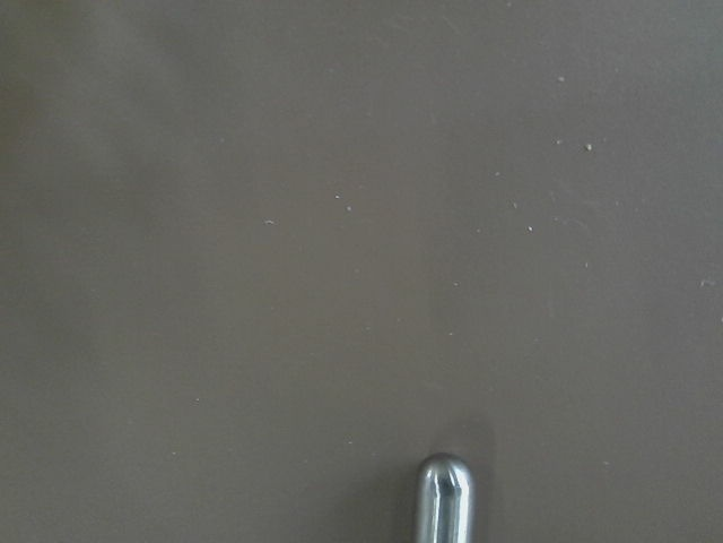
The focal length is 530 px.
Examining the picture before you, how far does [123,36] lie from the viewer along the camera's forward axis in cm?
23.4

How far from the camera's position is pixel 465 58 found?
0.734ft

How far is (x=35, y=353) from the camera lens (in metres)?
0.241

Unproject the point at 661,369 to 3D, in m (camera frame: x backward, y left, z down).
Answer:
(-0.220, -0.126, 0.040)

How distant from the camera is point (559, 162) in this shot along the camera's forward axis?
0.222 meters

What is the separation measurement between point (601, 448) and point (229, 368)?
0.164m

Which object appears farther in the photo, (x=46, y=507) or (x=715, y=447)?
(x=46, y=507)

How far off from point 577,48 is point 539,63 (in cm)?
1.7

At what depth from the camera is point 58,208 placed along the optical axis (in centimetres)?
23.8

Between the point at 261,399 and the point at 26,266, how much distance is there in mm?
124

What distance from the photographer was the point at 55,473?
241 millimetres

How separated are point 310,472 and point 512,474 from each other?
8.8 centimetres

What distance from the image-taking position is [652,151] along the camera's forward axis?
8.62 inches

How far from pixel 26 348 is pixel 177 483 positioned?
0.306 feet

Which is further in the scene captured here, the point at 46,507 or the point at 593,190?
the point at 46,507

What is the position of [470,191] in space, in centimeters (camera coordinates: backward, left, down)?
(-22.5, -4.6, -3.5)

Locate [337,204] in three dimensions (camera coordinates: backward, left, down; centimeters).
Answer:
(-22.9, 1.1, -3.1)

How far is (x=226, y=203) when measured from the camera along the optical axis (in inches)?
9.15

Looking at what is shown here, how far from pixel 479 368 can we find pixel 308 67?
150mm

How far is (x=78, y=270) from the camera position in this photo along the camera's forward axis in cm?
23.8
